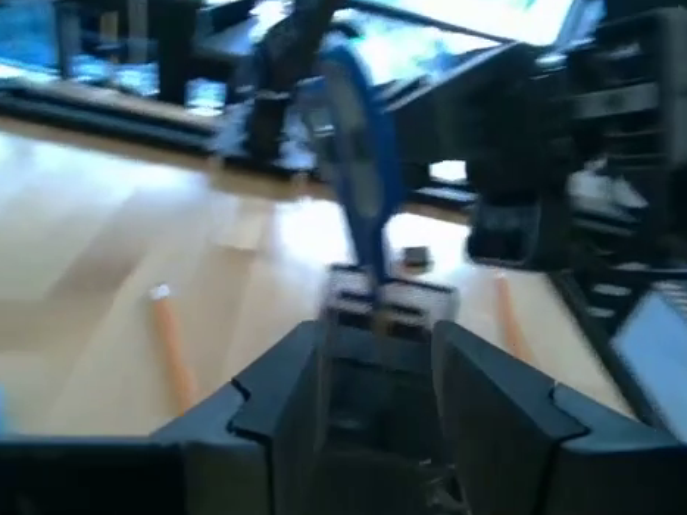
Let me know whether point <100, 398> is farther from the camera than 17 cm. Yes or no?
Yes

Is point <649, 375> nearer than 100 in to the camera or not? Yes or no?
Yes

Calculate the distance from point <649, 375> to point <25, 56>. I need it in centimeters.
Roughly 346.0 cm

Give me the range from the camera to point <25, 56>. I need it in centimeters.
Roughly 268.1 cm

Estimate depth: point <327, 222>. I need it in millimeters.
Roughly 553 mm

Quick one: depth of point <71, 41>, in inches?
Roughly 77.5 in

